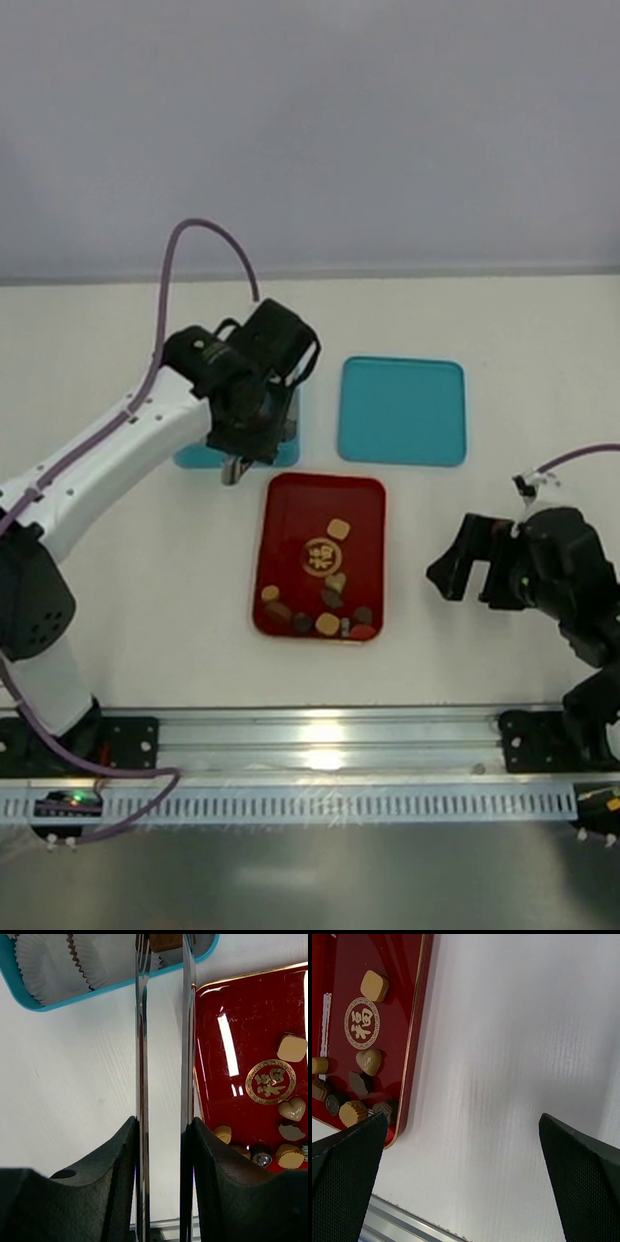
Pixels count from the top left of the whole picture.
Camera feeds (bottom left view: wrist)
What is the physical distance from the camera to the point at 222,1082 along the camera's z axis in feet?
0.995

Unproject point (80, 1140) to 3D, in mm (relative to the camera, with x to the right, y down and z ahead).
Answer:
(-101, 72, 372)

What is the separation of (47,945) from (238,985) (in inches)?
7.59

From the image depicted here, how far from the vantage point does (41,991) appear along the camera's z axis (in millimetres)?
272

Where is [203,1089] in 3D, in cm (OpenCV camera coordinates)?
(5.8, 0.2, 30.7)

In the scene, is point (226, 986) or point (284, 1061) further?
point (284, 1061)

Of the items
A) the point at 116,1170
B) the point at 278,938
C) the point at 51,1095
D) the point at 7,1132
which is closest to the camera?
the point at 116,1170

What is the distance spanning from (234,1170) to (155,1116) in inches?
10.42

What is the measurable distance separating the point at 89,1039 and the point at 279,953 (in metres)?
0.215

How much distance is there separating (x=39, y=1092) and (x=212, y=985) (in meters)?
0.249

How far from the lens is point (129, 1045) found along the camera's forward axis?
30.4cm

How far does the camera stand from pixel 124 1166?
8.6 cm

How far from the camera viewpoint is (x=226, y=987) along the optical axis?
0.259 meters

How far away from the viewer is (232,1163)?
82mm

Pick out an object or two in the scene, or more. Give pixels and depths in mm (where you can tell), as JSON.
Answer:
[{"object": "paper cups", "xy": [45, 961], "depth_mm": 275}, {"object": "brown chocolate", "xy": [164, 937]}]

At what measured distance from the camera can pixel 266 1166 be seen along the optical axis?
0.328 metres

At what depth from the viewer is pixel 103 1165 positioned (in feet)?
0.269

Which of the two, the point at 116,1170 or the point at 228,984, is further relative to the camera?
the point at 228,984
